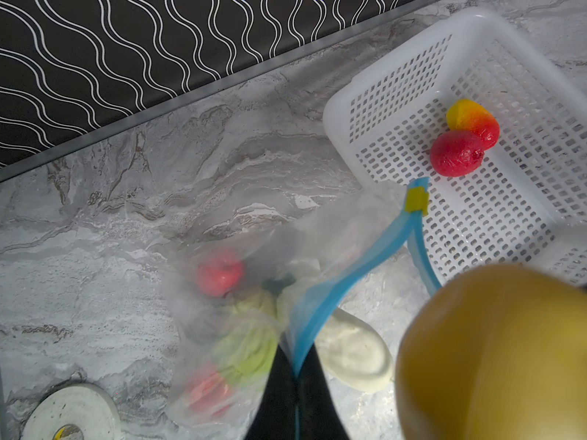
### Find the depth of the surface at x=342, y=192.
36.9 centimeters, roughly.

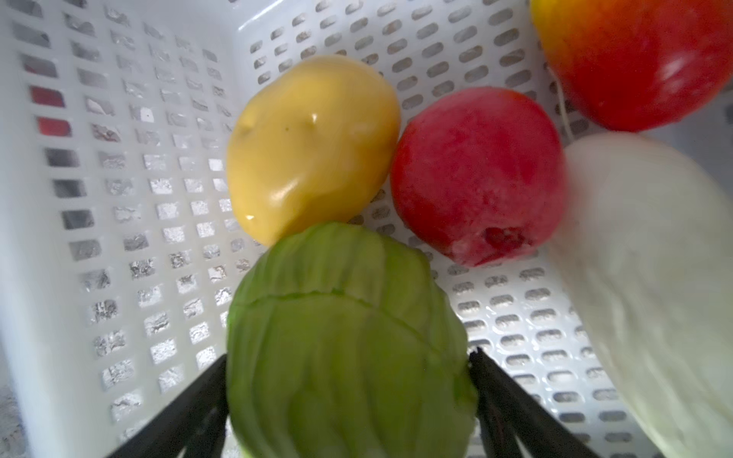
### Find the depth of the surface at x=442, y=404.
6.8 centimeters, roughly.

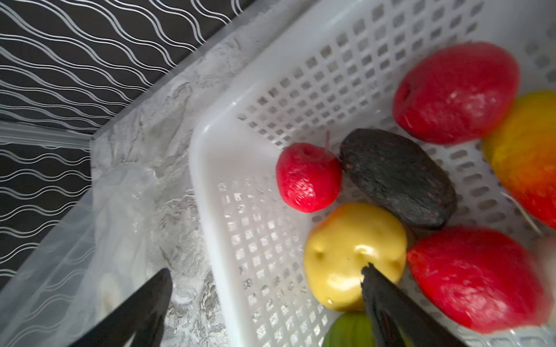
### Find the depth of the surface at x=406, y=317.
6.9 centimeters, roughly.

